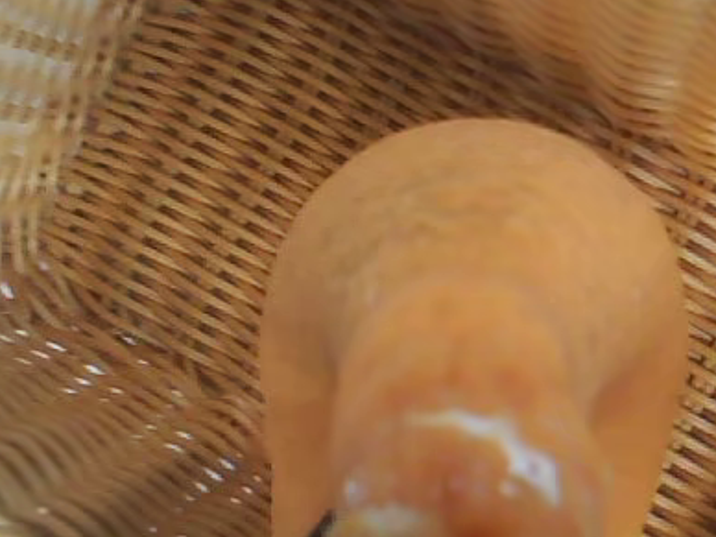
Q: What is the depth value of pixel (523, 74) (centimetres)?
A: 24 cm
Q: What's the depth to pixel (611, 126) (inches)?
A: 9 in
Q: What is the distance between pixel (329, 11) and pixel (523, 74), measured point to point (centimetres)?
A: 6 cm
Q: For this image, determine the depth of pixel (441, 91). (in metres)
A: 0.25 m
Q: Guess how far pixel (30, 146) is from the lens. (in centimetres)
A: 26 cm
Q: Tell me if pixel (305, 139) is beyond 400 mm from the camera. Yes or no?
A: No
